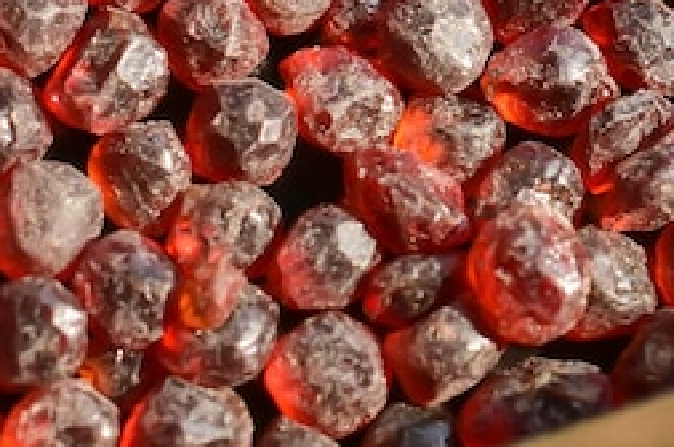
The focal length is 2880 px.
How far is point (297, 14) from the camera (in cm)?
22.6
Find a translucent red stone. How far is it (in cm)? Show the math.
Location: (526, 275)
Endpoints: (520, 341), (534, 195)
Size in the image = sqrt((534 - 520)^2 + (341 - 195)^2) = 147 px
Real size: about 1.1 cm
Distance = focal length * real size / size in the image = 2880 * 1.1 / 147 = 21.6 cm
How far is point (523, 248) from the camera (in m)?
0.214
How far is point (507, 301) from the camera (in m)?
0.214
